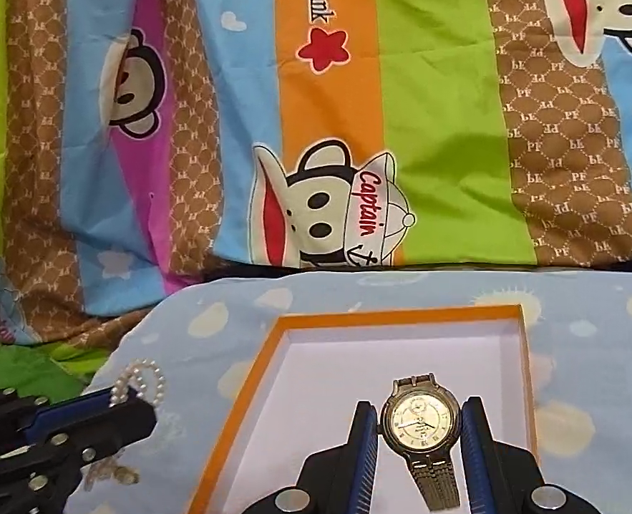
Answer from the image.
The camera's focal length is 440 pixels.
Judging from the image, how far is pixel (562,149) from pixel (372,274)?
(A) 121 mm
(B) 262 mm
(B)
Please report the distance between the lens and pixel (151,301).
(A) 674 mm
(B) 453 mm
(A)
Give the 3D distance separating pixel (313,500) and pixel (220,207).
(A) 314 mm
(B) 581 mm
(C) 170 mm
(B)
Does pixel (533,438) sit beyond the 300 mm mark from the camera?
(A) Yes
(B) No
(B)
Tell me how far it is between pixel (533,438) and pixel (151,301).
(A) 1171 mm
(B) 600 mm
(B)
